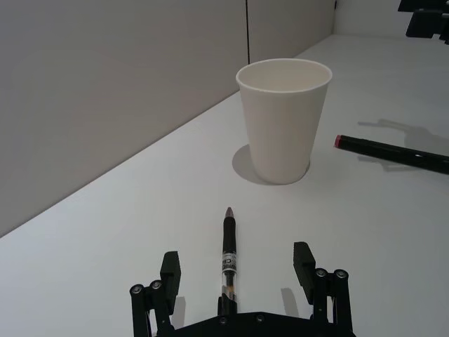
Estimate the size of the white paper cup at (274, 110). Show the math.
Physical span ≈ 12.3 cm
Edge pixels: (258, 174), (288, 59)
Span in pixels = √((288 - 258)² + (174 - 59)²) = 119 px
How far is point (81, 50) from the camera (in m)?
0.28
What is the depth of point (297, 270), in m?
0.17
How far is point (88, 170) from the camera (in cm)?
32.3
